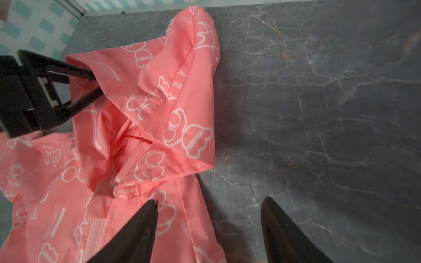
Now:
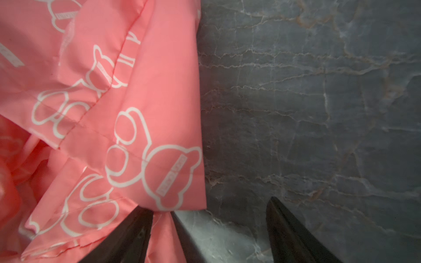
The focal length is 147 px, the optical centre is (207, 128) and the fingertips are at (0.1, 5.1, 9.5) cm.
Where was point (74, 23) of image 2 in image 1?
[149, 64]
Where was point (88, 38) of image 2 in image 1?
[157, 72]
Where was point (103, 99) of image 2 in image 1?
[163, 105]
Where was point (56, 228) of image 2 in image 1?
[131, 176]
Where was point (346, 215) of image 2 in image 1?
[314, 177]
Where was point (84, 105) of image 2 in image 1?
[154, 106]
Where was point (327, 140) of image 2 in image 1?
[301, 128]
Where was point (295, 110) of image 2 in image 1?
[279, 110]
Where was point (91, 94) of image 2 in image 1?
[158, 100]
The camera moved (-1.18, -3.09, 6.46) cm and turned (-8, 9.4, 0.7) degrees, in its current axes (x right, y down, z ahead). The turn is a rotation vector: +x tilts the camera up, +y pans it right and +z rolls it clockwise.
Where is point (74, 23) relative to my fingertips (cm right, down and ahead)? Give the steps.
In image 1: (149, 64)
Lens distortion: small
Corrected for the turn = (149, 64) rotated by (8, -9.4, -0.7) degrees = (112, 32)
Disparity in x = 112 - 74 = 38 px
Pixels from centre = 112 - 207 = -95 px
Depth = (focal length * move right - pixels from centre * move ahead) / disparity = (147 * (-1.18) - (-95) * 6.46) / 38 = (-173.46 - (-613.7)) / 38 = 440.24 / 38 = 11.6 cm
Right of the camera ~ -10.5 cm
Down from the camera ~ -7.7 cm
From the fingertips = (right, down, depth) - fingertips = (-10.5, -7.7, 11.6) - (0.1, 5.1, 9.5) = (-10.6, -12.8, 2.1) cm
Is that point where the fingertips would close? no
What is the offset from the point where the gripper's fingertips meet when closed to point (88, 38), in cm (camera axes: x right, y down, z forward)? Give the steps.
In image 1: (157, 72)
Lens distortion: small
Corrected for the turn = (157, 72) rotated by (8, -9.4, -0.7) degrees = (122, 42)
Disparity in x = 122 - 88 = 34 px
Pixels from centre = 122 - 207 = -85 px
Depth = (focal length * move right - pixels from centre * move ahead) / disparity = (147 * (-1.18) - (-85) * 6.46) / 34 = (-173.46 - (-549.1)) / 34 = 375.64 / 34 = 11.0 cm
Right of the camera ~ -8.9 cm
Down from the camera ~ -6.2 cm
From the fingertips = (right, down, depth) - fingertips = (-8.9, -6.2, 11.0) - (0.1, 5.1, 9.5) = (-9.0, -11.3, 1.5) cm
Is that point where the fingertips would close? no
